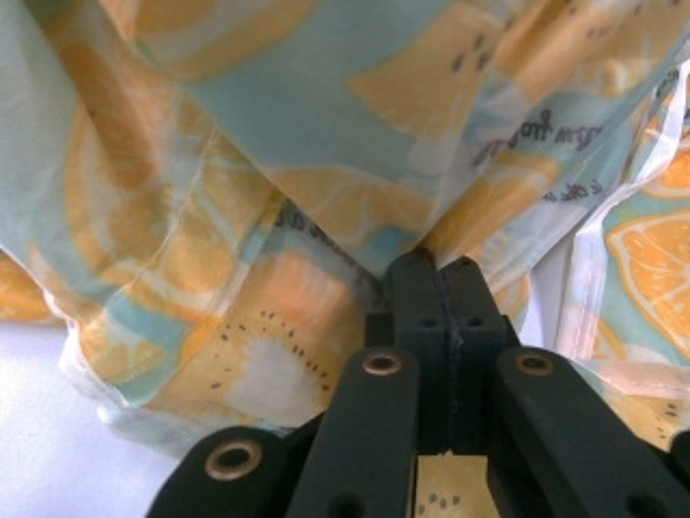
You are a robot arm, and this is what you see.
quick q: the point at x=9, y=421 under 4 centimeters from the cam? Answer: No.
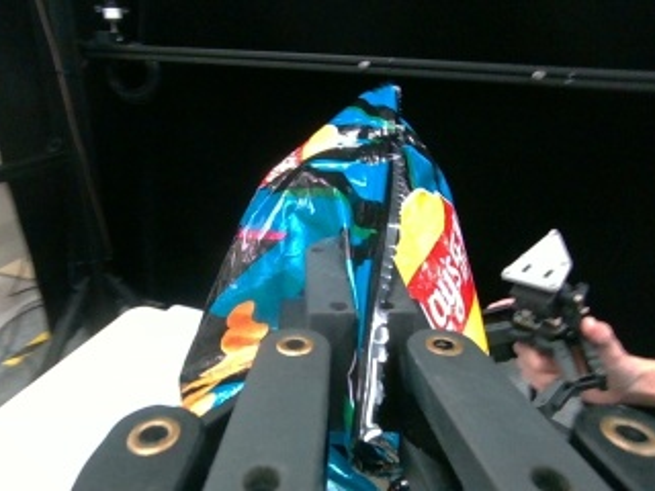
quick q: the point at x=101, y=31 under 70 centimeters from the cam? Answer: No.
